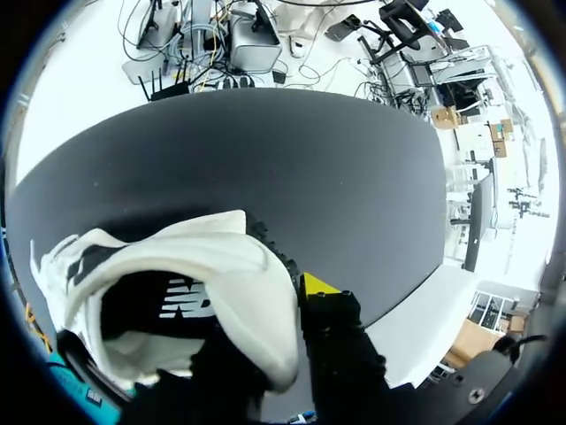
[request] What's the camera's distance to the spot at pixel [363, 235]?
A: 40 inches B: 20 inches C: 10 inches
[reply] C
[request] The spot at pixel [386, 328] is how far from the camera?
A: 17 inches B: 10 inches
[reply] B
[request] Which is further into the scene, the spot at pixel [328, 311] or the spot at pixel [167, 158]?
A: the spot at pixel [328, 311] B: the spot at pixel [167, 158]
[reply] B
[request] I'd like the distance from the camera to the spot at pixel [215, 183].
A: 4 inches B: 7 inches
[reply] B
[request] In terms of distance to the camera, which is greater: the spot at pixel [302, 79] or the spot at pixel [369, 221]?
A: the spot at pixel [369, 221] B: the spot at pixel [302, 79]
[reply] B
